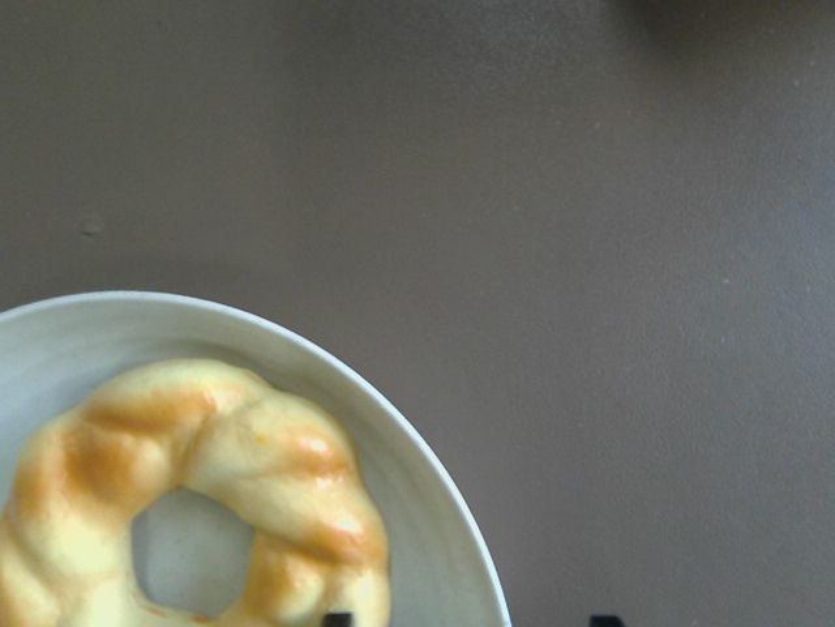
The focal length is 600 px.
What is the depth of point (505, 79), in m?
0.17
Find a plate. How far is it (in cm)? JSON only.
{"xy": [65, 345], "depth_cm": 16.2}
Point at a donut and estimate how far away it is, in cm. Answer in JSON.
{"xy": [201, 425], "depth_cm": 14.7}
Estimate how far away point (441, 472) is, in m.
0.16
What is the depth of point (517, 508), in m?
0.17
